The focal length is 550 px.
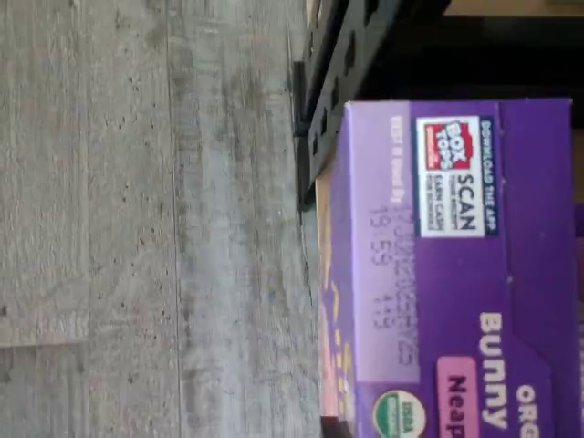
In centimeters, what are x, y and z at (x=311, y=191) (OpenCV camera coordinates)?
(0.7, -2.4, 34.6)

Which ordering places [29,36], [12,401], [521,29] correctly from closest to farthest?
[521,29] < [12,401] < [29,36]

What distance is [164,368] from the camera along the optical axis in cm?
36.3

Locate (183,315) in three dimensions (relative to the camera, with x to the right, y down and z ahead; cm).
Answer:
(-7.8, 5.8, 36.9)

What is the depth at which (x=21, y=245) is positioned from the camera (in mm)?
365

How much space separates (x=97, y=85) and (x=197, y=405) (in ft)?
0.752

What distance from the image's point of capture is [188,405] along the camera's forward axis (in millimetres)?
361

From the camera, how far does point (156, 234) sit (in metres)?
0.375

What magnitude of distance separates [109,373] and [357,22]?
279 mm

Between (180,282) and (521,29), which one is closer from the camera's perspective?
(521,29)

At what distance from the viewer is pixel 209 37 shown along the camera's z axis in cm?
39.9

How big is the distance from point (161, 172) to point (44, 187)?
0.254 feet

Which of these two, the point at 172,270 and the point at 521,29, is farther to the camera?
the point at 172,270

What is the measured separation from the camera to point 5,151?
0.373 m

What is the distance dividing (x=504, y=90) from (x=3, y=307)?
327 mm

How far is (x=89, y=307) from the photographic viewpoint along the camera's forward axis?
364 mm

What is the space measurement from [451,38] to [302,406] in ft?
0.803

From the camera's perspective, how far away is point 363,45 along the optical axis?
0.563 ft

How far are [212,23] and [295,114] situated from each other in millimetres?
91

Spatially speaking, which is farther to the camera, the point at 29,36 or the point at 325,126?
the point at 29,36

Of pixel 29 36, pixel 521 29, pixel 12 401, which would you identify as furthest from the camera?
pixel 29 36

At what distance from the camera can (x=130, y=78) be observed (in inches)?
15.30

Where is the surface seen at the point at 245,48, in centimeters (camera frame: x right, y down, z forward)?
(-4.0, -13.1, 40.1)
